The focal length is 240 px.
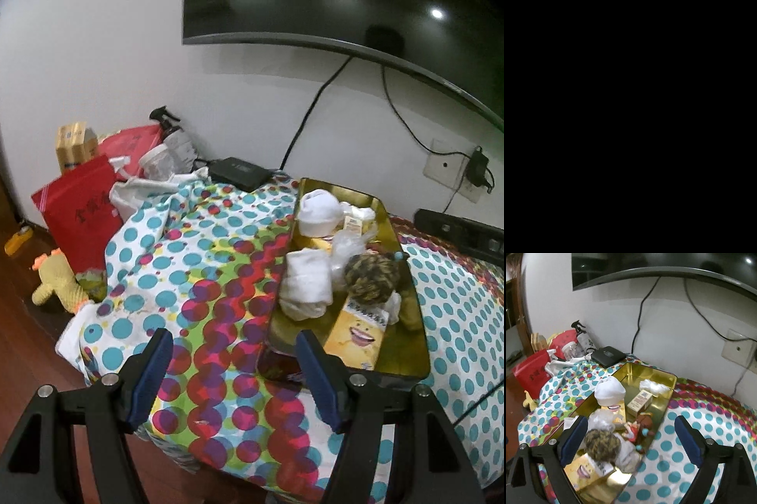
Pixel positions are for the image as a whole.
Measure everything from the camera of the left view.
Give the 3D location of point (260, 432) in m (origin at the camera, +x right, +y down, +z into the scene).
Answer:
(0.010, 0.146, 0.153)

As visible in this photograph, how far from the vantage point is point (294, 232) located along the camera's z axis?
307 mm

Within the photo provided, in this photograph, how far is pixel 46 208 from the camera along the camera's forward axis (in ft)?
0.783

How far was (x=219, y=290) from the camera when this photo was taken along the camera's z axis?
0.267m

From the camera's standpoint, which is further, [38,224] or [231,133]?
[38,224]

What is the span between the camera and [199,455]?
134 millimetres

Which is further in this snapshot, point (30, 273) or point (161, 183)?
point (30, 273)

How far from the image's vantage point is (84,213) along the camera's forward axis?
1.020 ft

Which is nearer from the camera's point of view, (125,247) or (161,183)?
(125,247)

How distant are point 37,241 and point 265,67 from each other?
1813 millimetres

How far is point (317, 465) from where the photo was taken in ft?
0.428

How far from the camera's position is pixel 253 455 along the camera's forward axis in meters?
0.137

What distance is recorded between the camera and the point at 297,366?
0.162 meters

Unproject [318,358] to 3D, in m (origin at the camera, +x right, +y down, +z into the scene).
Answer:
(0.028, 0.043, 0.087)

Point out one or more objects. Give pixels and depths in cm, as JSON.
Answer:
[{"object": "polka-dot cloth", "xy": [206, 271], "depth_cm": 28.8}, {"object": "spray bottle", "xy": [171, 128], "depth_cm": 47.5}, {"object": "black box", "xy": [237, 172], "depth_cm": 47.3}, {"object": "open gold tin", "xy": [413, 294], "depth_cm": 21.7}, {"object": "fuzzy brown-yellow ball", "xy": [371, 279], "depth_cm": 19.8}, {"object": "red bag", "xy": [82, 216], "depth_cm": 30.7}]

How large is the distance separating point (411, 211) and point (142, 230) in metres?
0.556

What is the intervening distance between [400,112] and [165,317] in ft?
1.767

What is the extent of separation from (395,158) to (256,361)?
473 mm
